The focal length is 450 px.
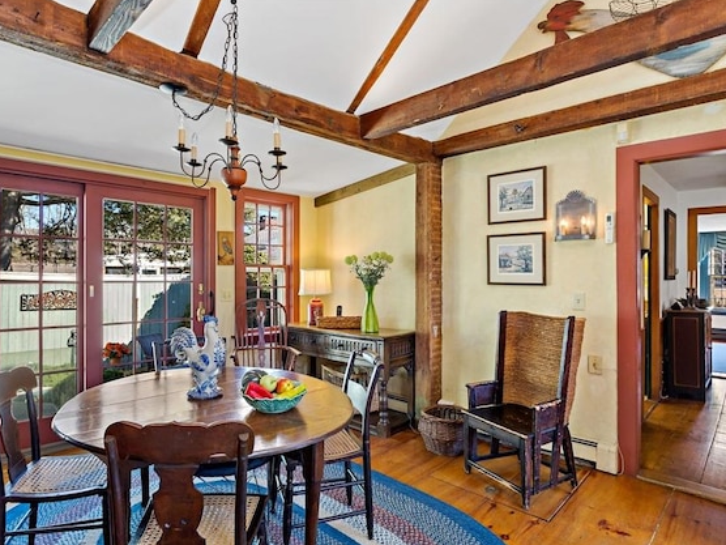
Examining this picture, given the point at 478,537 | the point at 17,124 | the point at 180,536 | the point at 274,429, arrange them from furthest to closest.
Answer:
the point at 17,124
the point at 478,537
the point at 274,429
the point at 180,536

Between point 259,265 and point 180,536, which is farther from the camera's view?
point 259,265

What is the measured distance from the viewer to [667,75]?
9.01 feet

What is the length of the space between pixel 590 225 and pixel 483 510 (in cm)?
200

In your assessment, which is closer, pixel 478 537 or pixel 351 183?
pixel 478 537

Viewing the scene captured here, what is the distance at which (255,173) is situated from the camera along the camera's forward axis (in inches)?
164

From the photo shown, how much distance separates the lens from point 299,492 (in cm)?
217

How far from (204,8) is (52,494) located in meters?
2.31

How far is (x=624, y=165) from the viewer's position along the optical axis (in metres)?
3.07

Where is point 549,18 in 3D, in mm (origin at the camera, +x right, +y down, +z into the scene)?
(1296, -1769, 3173)

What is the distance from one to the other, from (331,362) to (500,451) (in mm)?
1905

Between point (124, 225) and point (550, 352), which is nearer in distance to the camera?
point (550, 352)

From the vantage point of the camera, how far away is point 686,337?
4.89 meters

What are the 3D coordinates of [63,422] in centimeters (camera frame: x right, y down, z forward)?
(-119, 60, 175)

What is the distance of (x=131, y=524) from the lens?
2432 mm

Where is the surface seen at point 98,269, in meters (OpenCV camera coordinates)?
(-2.14, -0.02, 3.57)

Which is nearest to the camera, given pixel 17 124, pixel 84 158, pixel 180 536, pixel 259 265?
pixel 180 536

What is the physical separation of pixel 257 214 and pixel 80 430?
325 cm

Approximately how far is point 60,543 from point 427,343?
9.07 ft

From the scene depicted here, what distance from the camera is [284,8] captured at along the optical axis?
2.40m

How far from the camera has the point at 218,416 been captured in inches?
74.1

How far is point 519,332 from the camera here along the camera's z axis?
130 inches

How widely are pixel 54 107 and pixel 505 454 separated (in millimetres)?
3642
